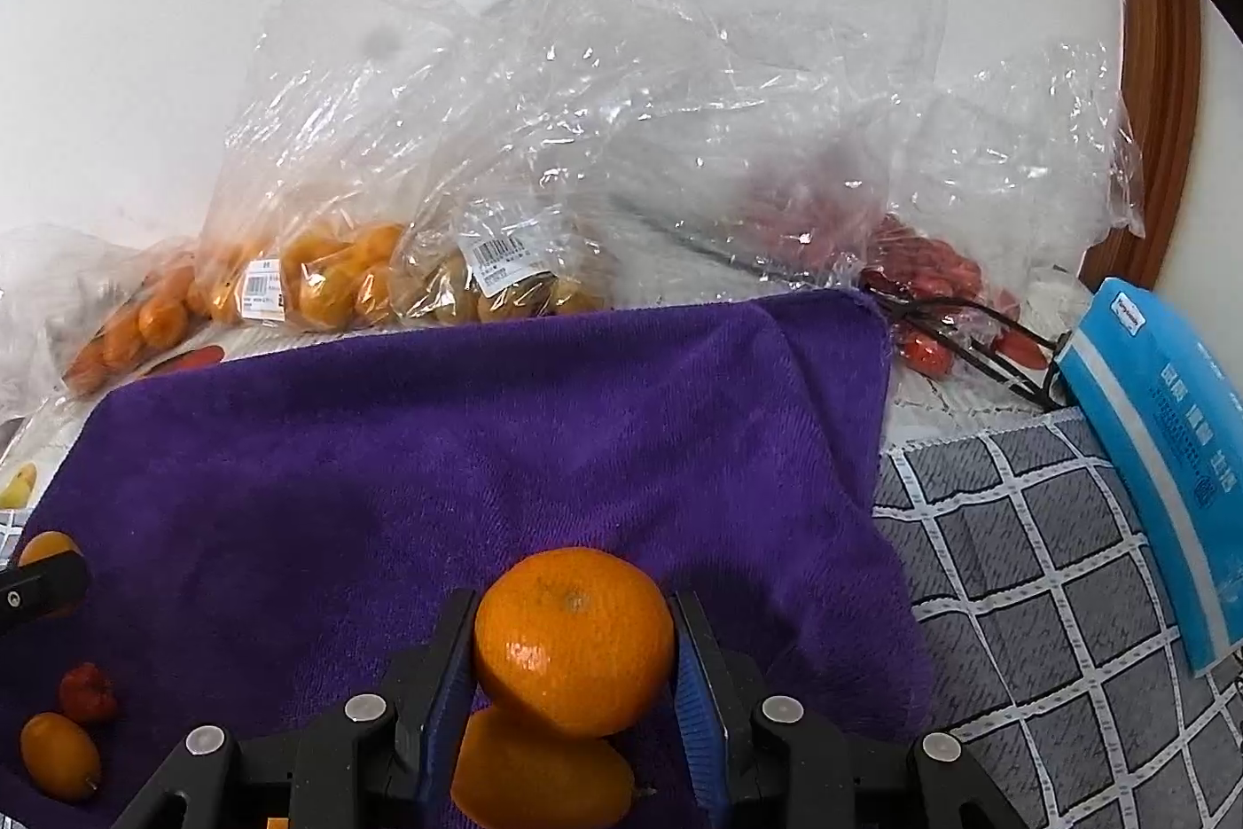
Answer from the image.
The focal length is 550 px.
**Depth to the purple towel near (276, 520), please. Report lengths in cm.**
Maybe 18.5 cm.

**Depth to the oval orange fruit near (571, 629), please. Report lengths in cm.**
Maybe 9.4 cm.

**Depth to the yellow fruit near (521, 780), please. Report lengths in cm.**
Maybe 9.7 cm.

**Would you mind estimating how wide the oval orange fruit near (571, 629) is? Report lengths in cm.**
3.8 cm

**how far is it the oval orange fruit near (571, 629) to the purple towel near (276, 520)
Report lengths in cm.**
They're about 14.5 cm apart.

